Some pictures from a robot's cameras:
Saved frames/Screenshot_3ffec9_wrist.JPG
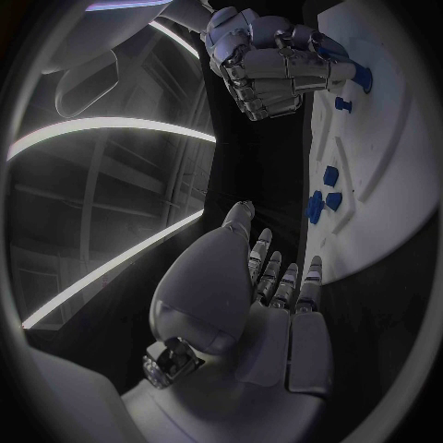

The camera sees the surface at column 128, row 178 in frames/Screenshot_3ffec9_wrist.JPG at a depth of 155 cm.
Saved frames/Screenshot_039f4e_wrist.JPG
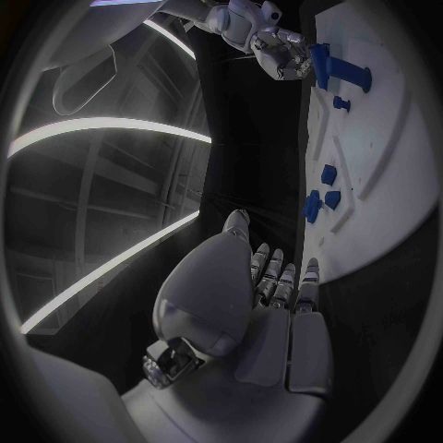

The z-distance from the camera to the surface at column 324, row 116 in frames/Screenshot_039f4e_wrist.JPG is 13 cm.
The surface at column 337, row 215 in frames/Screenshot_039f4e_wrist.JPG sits 9 cm from the camera.
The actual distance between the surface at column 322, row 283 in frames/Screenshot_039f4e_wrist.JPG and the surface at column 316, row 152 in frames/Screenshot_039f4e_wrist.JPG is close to 18 cm.
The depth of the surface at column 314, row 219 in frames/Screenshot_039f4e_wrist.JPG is 18 cm.
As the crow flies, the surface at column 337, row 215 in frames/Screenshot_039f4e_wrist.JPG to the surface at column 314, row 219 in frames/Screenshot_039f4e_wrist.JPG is 9 cm.
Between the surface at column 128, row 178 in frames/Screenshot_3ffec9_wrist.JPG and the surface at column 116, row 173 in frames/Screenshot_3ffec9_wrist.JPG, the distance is 20 cm.
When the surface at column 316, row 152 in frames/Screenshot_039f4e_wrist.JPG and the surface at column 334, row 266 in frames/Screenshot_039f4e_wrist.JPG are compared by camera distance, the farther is the surface at column 316, row 152 in frames/Screenshot_039f4e_wrist.JPG.
